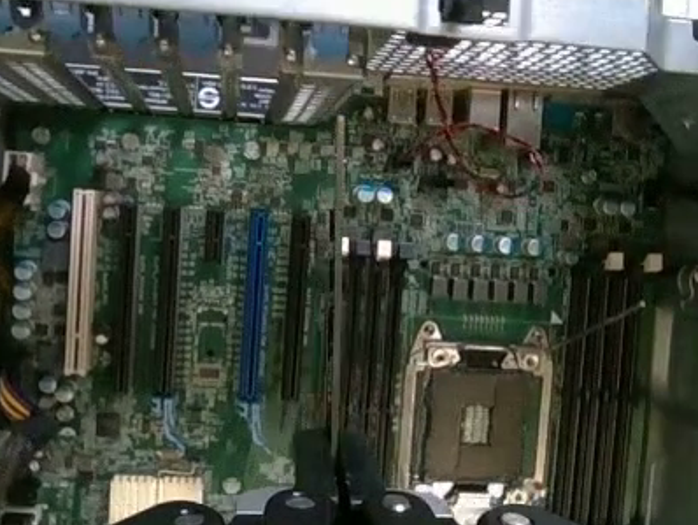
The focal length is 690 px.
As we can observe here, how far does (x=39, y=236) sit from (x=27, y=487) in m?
0.123

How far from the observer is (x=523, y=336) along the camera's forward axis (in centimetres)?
36.6

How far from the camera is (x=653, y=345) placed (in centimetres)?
38.0

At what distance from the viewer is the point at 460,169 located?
352 millimetres

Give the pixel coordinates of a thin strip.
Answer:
(337, 285)

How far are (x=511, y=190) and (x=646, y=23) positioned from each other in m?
0.159

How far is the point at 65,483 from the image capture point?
0.327m

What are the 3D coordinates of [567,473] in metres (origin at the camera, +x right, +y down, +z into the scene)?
(0.113, 0.110, 0.374)

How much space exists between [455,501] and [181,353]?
159mm

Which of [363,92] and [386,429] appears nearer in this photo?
[363,92]

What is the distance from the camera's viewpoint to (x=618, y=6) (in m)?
0.202

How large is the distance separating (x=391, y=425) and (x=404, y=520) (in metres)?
0.252

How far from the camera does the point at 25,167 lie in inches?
11.66

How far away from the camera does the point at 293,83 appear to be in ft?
0.804

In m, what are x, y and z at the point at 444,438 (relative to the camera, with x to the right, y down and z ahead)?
(0.048, 0.090, 0.360)

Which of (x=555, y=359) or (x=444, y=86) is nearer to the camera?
(x=444, y=86)

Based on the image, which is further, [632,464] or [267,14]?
[632,464]

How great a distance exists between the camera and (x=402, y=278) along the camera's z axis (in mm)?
348
